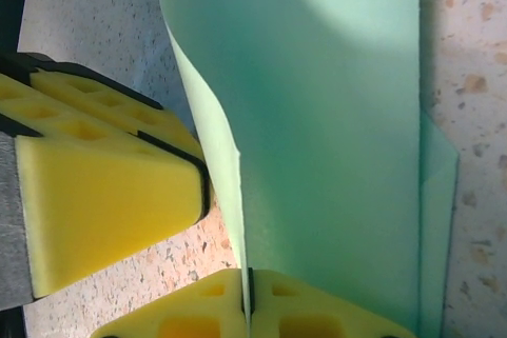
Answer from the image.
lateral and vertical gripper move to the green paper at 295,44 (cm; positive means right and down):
[+1.1, -4.8]
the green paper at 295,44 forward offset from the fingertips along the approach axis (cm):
3.5
